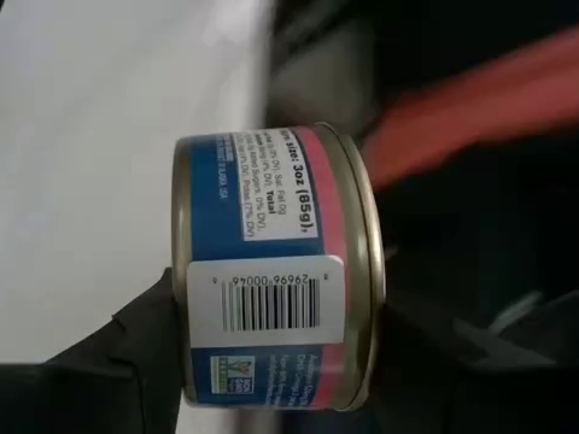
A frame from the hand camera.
Q1. Am I right that the single tin is wider than 7cm?
A1. No.

Q2. What's the physical length of the single tin? (in centimetres)
A2. I make the single tin about 6.9cm.

Q3. Compute the depth of the single tin in camera coordinates. (in centimetres)
A3. Somewhere near 8.2cm.

